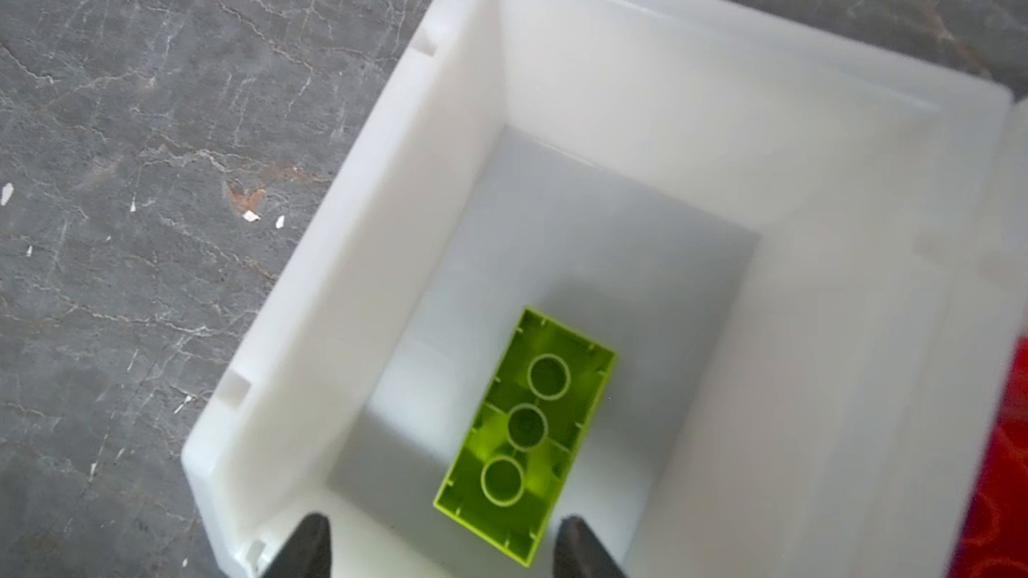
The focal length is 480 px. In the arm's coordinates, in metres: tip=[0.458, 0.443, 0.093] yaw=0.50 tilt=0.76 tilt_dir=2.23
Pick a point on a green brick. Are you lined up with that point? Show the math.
Green brick: pixel (525, 431)
Going straight down, the gripper lands at: (469, 492)
Offset right in the picture ≈ 0.017 m
Offset up in the picture ≈ 0.017 m
Picture right, in the arm's axes = (cos(yaw), sin(yaw)) = (cos(0.50), sin(0.50)) = (0.878, 0.479)
Picture up, in the arm's axes = (-sin(yaw), cos(yaw)) = (-0.479, 0.878)
Move = offset right × picture right + offset up × picture up = 0.017 × (0.878, 0.479) + 0.017 × (-0.479, 0.878) = (0.007, 0.023) m
Goal = tip + move = (0.458, 0.443) + (0.007, 0.023) = (0.465, 0.466) m
Length of the move = √(0.007² + 0.023²) = 0.024 m
Lined up (within 0.02 m)? 0.024 ≥ 0.02, so no
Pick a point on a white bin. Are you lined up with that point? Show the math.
White bin: pixel (353, 206)
Going straight down, the gripper lands at: (469, 492)
Offset right in the picture ≈ -0.021 m
Offset up in the picture ≈ 0.065 m
Picture right, in the arm's axes = (cos(yaw), sin(yaw)) = (cos(0.50), sin(0.50)) = (0.878, 0.479)
Picture up, in the arm's axes = (-sin(yaw), cos(yaw)) = (-0.479, 0.878)
Move = offset right × picture right + offset up × picture up = -0.021 × (0.878, 0.479) + 0.065 × (-0.479, 0.878) = (-0.050, 0.047) m
Goal = tip + move = (0.458, 0.443) + (-0.050, 0.047) = (0.408, 0.490) m
Length of the move = √((-0.050)² + 0.047²) = 0.069 m
Lined up (within 0.02 m)? 0.069 ≥ 0.02, so no
